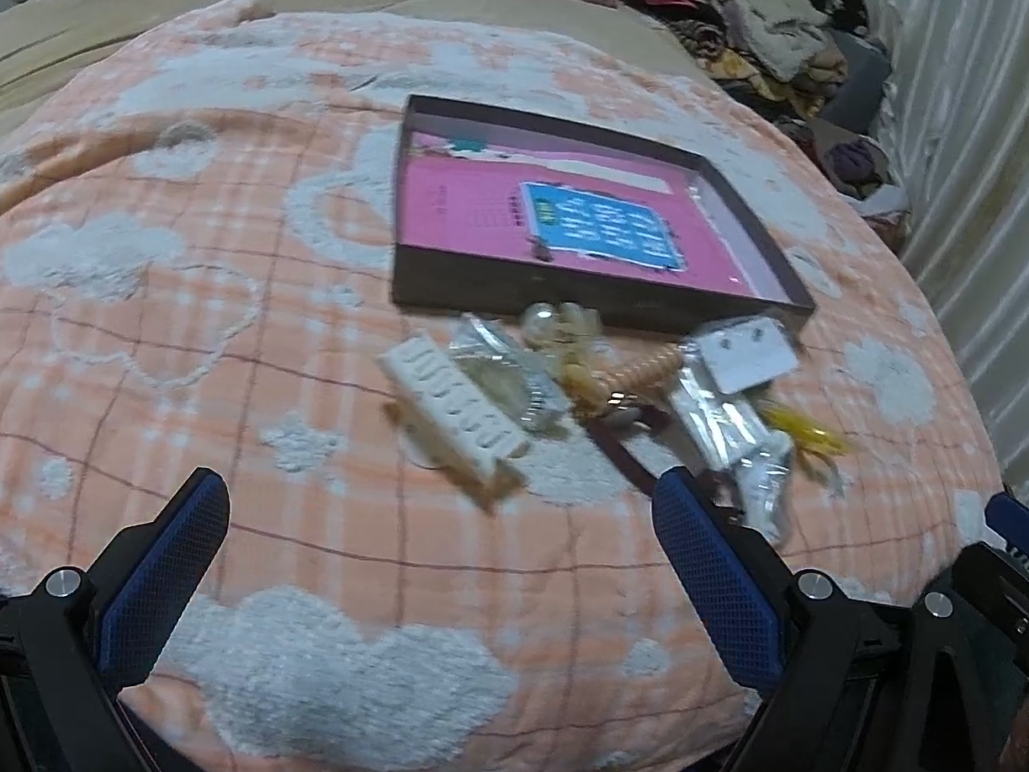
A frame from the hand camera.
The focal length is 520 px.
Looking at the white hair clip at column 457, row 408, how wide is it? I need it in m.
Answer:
0.031 meters
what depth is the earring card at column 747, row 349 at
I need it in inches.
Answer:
10.5 inches
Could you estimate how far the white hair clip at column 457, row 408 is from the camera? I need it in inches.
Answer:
8.6 inches
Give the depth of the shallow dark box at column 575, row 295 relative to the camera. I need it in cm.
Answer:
28.8 centimeters
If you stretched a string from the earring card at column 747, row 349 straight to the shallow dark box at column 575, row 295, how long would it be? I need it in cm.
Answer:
11.1 centimeters
